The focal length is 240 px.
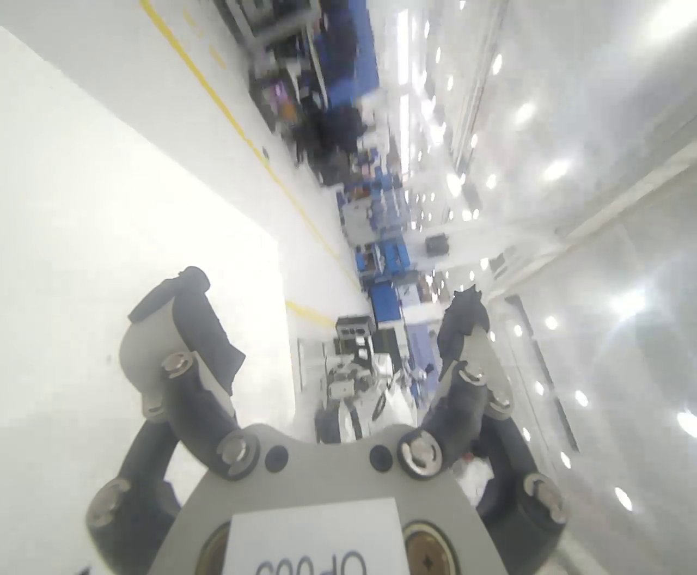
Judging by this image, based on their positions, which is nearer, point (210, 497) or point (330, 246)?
point (210, 497)

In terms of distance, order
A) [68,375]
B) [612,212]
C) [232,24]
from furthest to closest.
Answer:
1. [612,212]
2. [232,24]
3. [68,375]

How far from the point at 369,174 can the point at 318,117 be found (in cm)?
229.7

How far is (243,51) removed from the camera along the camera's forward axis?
243.8 centimetres

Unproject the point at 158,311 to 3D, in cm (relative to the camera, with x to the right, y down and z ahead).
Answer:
(-5.8, 0.8, 8.0)

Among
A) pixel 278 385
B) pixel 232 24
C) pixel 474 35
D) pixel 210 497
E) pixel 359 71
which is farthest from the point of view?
pixel 474 35

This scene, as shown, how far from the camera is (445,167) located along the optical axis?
20.384ft

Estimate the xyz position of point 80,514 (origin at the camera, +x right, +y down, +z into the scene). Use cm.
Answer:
(-27.0, 24.3, 25.7)

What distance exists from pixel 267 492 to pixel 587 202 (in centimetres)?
589.8

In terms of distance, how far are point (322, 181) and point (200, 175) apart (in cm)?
322.3

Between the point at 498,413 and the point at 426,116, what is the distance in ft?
23.39

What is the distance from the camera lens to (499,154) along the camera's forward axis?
5211mm

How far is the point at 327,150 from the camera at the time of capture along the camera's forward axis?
3.63 m

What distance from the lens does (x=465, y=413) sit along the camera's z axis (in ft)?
0.22

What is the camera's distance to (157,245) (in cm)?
41.3

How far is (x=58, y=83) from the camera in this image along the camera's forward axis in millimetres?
319

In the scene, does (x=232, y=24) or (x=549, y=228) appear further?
(x=549, y=228)

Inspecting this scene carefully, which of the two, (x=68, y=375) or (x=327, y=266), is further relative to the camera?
(x=327, y=266)

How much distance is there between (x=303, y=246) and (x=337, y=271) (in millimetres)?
1481

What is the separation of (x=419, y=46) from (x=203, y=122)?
5.50 meters

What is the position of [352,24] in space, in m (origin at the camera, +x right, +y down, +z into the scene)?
(0.178, -2.674, 2.491)

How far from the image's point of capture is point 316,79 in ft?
9.22

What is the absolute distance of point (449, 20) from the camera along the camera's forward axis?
183.46 inches
